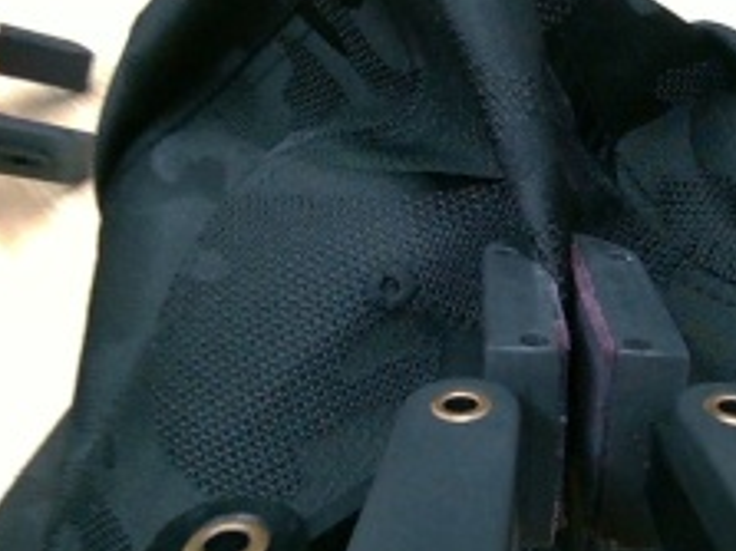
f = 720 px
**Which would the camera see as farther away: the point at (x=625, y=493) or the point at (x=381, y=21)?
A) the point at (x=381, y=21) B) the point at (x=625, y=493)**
A) the point at (x=381, y=21)

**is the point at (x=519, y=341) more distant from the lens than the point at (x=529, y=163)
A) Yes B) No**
B) No

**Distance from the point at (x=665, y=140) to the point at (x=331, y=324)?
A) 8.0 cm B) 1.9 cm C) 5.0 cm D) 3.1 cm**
A) 8.0 cm

